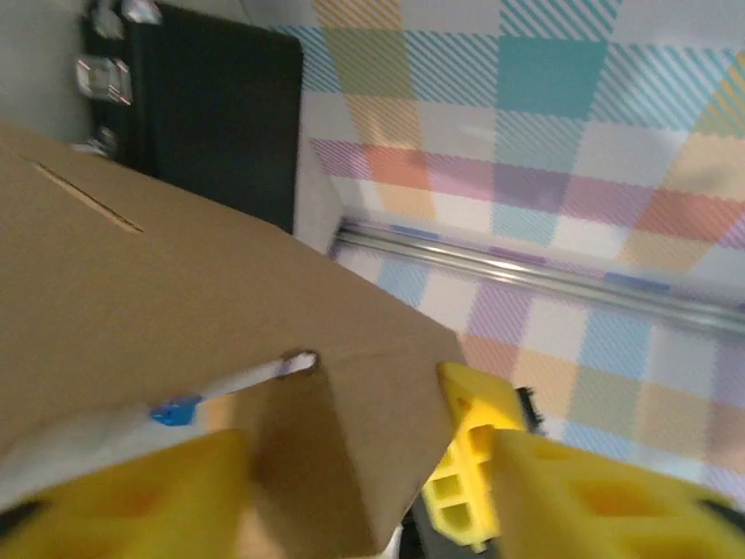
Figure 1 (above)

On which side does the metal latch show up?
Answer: left
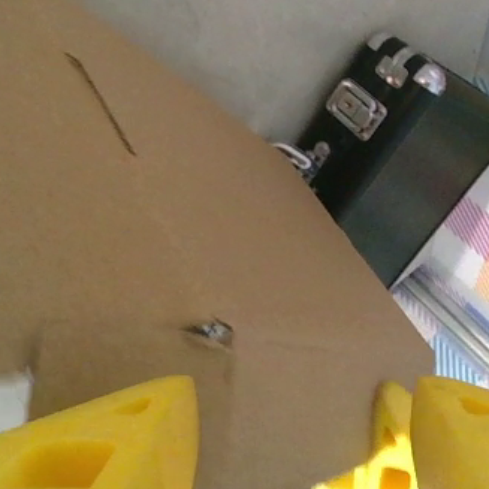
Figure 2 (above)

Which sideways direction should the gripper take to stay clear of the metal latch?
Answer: left
